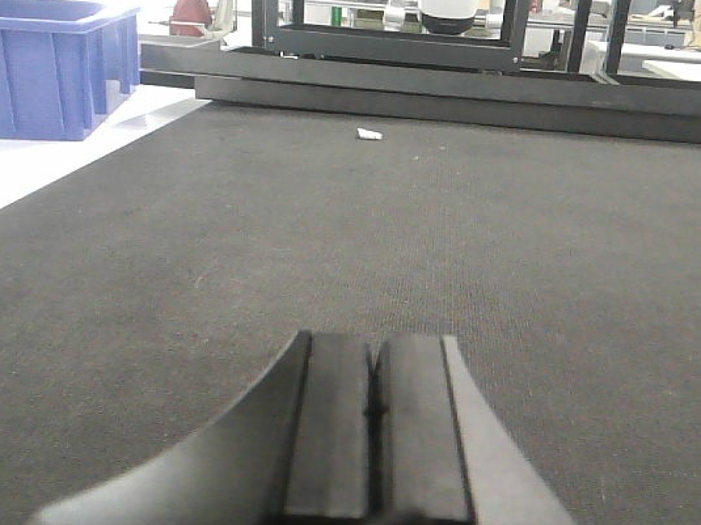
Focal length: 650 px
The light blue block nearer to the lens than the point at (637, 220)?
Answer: The camera can't see the light blue block from here.
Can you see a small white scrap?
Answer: yes
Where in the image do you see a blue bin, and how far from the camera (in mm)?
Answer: (39, 62), 809 millimeters
